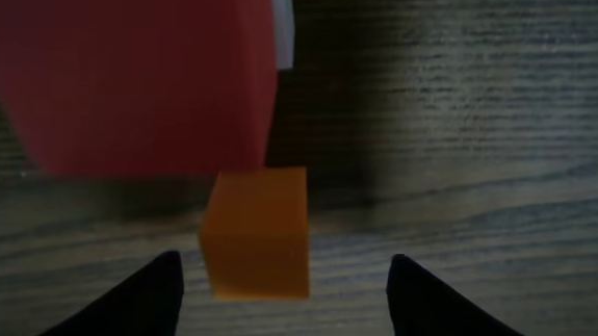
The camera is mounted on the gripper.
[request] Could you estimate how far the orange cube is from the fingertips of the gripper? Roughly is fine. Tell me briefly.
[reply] Around 26 millimeters to the orange cube.
